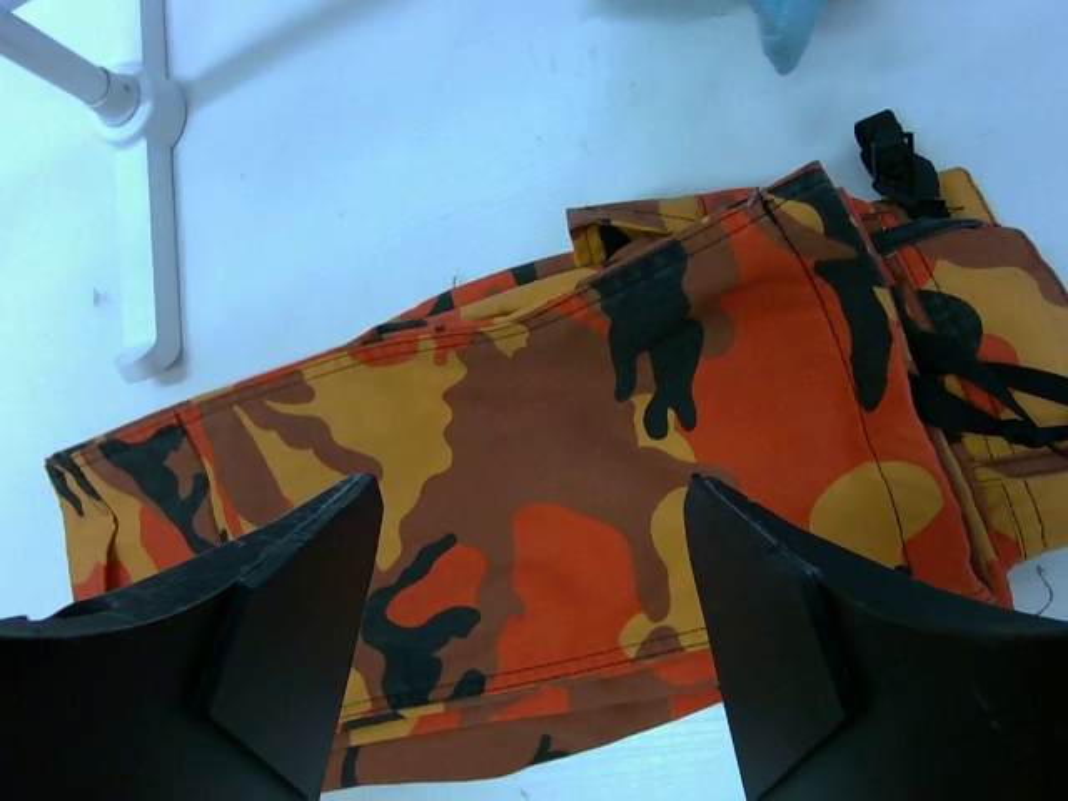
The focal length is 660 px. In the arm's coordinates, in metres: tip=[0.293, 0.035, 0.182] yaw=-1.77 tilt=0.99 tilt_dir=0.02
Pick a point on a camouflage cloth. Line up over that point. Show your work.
Camouflage cloth: at (531, 416)
Spot straight below the gripper: (643, 474)
Offset right in the image ≈ -0.053 m
Offset up in the image ≈ 0.028 m
Image right, in the arm's axes = (cos(yaw), sin(yaw)) = (cos(-1.77), sin(-1.77)) = (-0.198, -0.980)
Image up, in the arm's axes = (-sin(yaw), cos(yaw)) = (0.980, -0.198)
Move = offset right × image right + offset up × image up = -0.053 × (-0.198, -0.980) + 0.028 × (0.980, -0.198) = (0.038, 0.046) m
Goal = tip + move = (0.293, 0.035) + (0.038, 0.046) = (0.331, 0.081) m
Length of the move = √(0.038² + 0.046²) = 0.060 m
Lined up before the move (within 0.02 m)? 0.060 ≥ 0.02, so no
